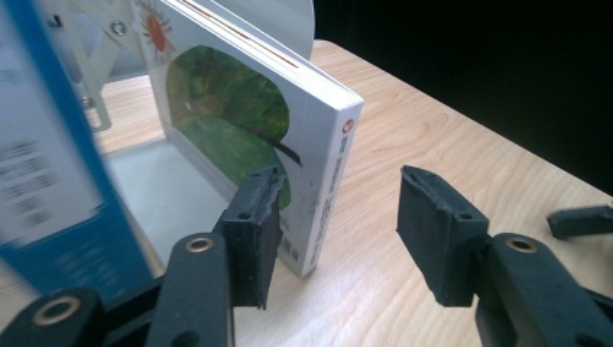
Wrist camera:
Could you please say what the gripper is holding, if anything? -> The gripper isn't holding anything; its jaws are open with a gap between them.
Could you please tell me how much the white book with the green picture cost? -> The photo doesn't show what the book cost, so I can't tell.
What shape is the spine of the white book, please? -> A long, narrow rectangle.
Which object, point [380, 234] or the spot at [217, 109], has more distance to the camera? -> point [380, 234]
